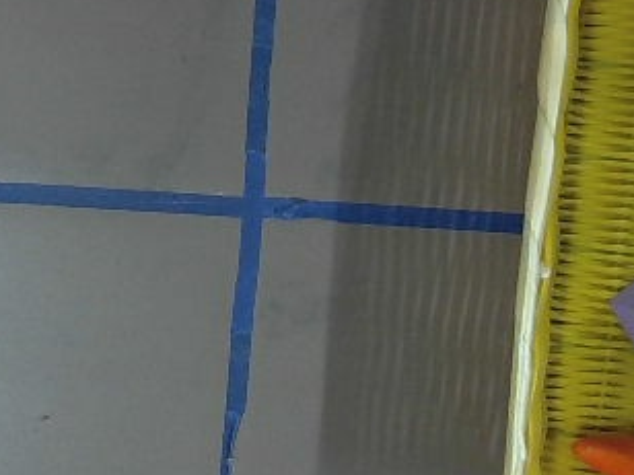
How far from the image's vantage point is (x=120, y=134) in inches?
17.40

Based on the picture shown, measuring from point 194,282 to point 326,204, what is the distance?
0.241 ft

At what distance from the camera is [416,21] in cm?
45.7

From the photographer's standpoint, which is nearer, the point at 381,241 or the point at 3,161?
the point at 3,161

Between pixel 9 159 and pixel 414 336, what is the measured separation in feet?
0.699

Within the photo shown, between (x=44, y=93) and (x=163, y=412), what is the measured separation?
6.45 inches

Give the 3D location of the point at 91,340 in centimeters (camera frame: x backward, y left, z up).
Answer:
(-45.2, 10.8, -5.0)

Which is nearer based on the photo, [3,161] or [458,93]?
[3,161]

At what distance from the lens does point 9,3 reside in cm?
42.6

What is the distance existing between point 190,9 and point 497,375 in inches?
9.15

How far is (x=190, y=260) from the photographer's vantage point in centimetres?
45.5

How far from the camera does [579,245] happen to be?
47.3 centimetres

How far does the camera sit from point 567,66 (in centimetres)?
41.5

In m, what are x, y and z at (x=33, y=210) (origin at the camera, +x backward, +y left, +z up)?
(-0.440, 0.133, 0.013)

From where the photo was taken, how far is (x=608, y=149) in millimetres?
471

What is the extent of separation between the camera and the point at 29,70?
0.432 m

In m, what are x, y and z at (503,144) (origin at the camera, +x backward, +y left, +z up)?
(-0.471, -0.088, 0.044)

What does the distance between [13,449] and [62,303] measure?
7.7 cm

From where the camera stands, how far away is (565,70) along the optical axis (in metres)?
0.408

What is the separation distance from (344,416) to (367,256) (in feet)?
0.265
